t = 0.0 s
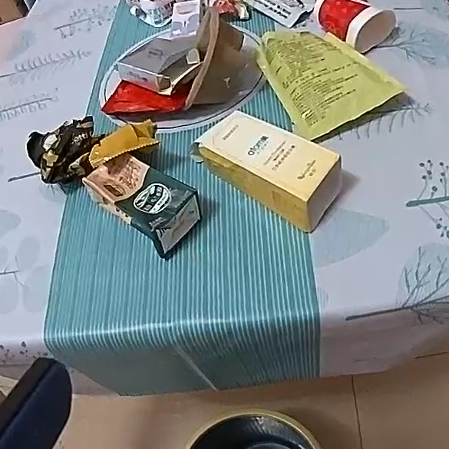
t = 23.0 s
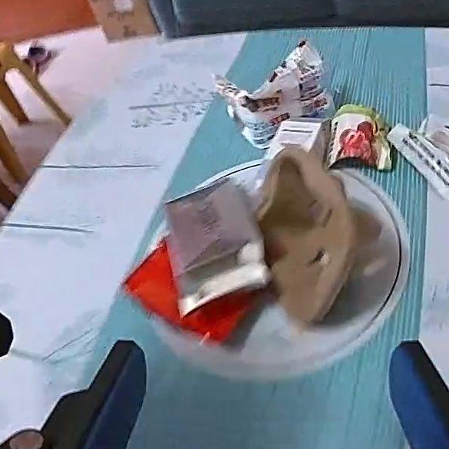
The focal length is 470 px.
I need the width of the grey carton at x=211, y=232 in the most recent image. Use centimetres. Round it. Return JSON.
{"value_cm": 6}
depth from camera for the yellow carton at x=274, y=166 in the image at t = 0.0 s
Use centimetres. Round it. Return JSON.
{"value_cm": 37}
